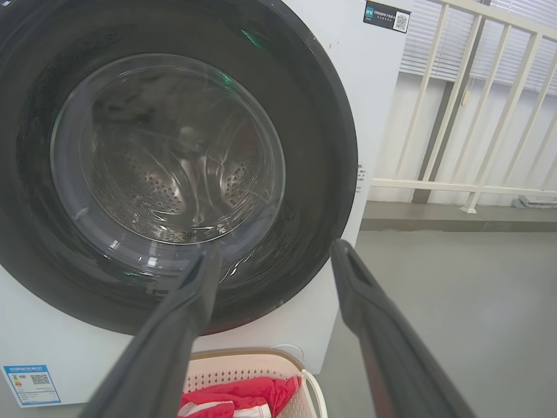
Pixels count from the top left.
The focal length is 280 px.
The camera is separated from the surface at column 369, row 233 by 60.7 in.
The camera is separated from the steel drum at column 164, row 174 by 17.7 in.
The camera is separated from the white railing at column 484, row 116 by 67.3 in.
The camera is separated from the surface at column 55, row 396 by 19.4 in.
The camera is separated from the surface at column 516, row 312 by 40.2 in.
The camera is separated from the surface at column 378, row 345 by 2.6 in.
